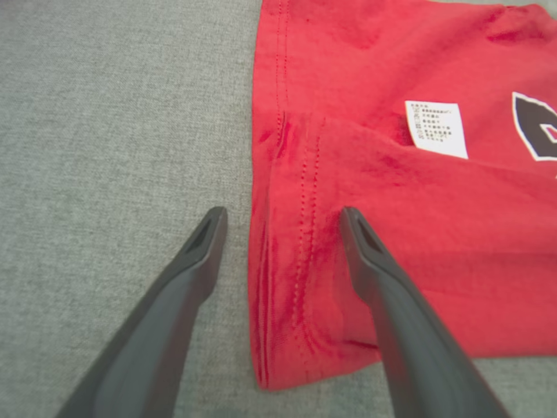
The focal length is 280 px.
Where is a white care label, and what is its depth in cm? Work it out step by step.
Pixel: (434, 118)
Endpoints: (409, 127), (462, 131)
Size in pixels = √((462 − 409)² + (131 − 127)²) = 53 px
True size ≈ 2.6 cm
Depth = focal length × true size / size in pixels = 280 × 2.6 / 53 = 13.7 cm
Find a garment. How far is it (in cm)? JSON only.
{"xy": [516, 242], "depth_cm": 11.1}
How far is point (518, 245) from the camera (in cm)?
11.1
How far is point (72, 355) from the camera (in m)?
0.089
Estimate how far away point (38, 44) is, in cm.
14.9
